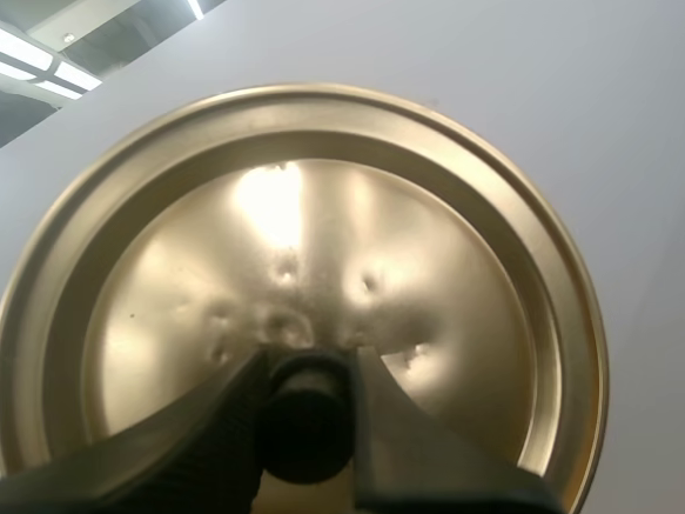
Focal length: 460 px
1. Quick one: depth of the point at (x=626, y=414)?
roughly 51.7cm
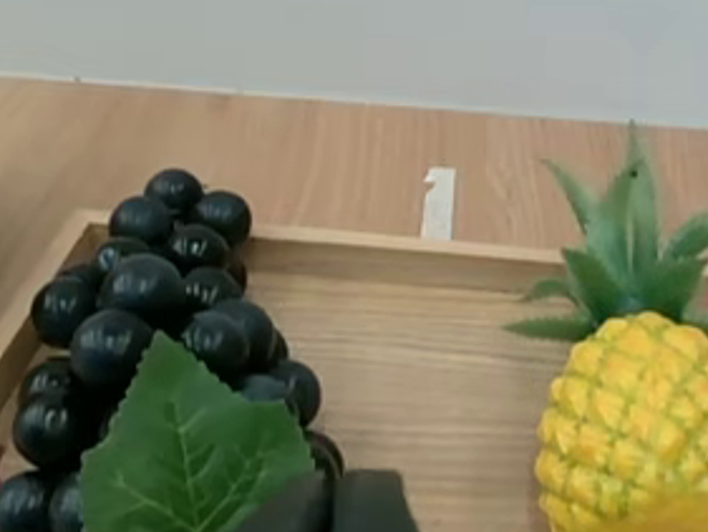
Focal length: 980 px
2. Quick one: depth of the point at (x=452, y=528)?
roughly 26.6cm
